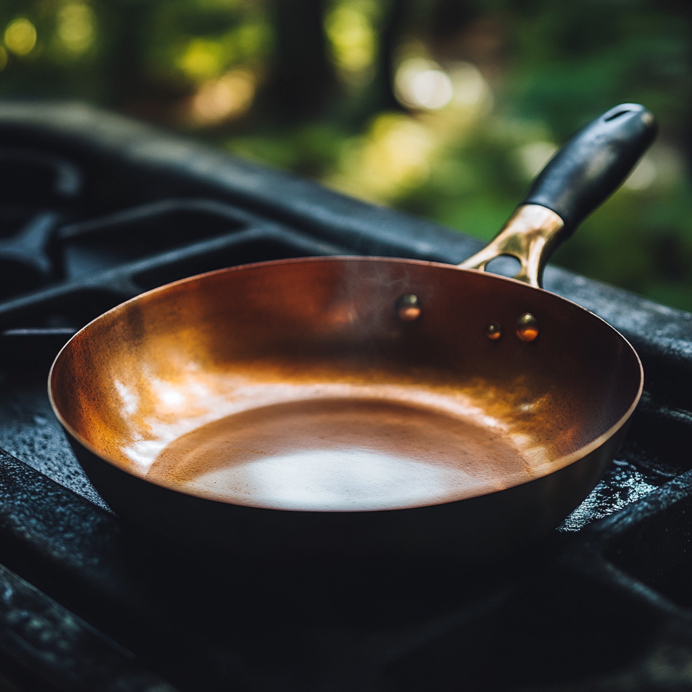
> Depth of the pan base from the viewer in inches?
21.0 in.
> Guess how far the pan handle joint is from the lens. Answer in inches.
23.5 in.
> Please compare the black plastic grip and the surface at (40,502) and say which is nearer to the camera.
The surface at (40,502).
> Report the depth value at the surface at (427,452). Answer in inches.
21.3 in.
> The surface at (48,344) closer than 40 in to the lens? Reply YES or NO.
YES.
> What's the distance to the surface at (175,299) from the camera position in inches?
23.3 in.
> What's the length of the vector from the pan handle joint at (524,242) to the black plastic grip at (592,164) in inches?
2.7 in.
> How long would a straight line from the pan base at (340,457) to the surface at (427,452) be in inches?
1.6 in.
